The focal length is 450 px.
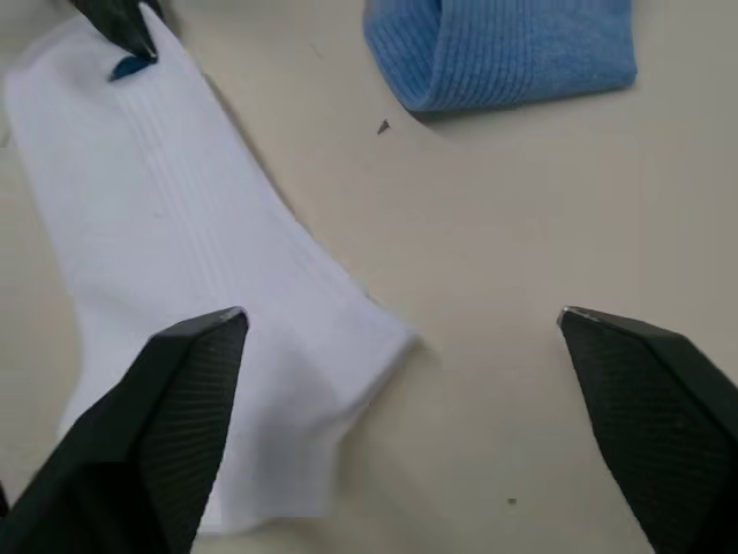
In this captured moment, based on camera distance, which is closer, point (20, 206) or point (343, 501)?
point (343, 501)

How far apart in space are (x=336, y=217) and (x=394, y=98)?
0.057 meters

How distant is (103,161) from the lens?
172mm

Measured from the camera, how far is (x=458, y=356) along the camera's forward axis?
0.131 meters

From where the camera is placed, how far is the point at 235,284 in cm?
14.6

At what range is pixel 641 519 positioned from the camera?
74 millimetres

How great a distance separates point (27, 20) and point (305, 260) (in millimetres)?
188

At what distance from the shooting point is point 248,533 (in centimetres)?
11.8

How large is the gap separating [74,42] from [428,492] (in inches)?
9.17

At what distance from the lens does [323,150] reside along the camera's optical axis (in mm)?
168

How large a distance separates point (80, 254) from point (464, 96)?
146 mm

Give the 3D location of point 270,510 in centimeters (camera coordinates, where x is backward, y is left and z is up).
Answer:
(-12.0, 2.6, -6.3)

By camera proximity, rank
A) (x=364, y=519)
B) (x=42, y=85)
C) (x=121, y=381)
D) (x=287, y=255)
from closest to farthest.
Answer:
1. (x=121, y=381)
2. (x=364, y=519)
3. (x=287, y=255)
4. (x=42, y=85)

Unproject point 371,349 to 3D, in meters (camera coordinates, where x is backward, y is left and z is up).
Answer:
(-0.133, -0.001, -0.022)

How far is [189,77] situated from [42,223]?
0.265ft

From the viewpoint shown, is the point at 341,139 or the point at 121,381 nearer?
the point at 121,381

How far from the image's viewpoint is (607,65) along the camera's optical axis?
16.3cm

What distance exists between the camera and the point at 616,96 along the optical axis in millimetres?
169

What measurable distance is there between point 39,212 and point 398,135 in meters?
0.136

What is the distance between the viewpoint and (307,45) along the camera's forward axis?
19.0 cm

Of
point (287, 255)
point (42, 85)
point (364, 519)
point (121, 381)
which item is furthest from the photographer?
point (42, 85)

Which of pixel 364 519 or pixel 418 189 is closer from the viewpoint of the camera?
pixel 364 519

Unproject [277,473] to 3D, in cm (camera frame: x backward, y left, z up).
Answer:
(-12.2, 2.5, -5.4)
